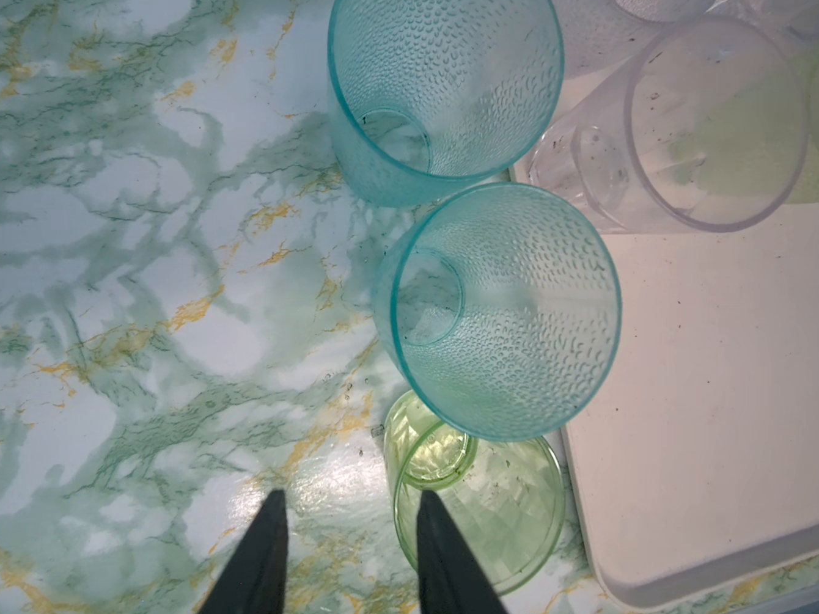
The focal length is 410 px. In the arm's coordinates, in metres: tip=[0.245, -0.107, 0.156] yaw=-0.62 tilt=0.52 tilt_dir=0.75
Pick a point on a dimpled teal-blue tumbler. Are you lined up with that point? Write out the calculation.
Dimpled teal-blue tumbler: at (444, 32)
Spot straight below the gripper: (317, 380)
Error right in the image ≈ 0.051 m
Error up in the image ≈ 0.152 m
Image right, in the arm's axes = (cos(yaw), sin(yaw)) = (cos(-0.62), sin(-0.62)) = (0.814, -0.581)
Image up, in the arm's axes = (-sin(yaw), cos(yaw)) = (0.581, 0.814)
Move = error right × image right + error up × image up = 0.051 × (0.814, -0.581) + 0.152 × (0.581, 0.814) = (0.130, 0.094) m
New position = tip + move = (0.245, -0.107) + (0.130, 0.094) = (0.375, -0.013) m
Distance to move = √(0.130² + 0.094²) = 0.160 m
Lined up (within 0.02 m)? 0.160 ≥ 0.02, so no
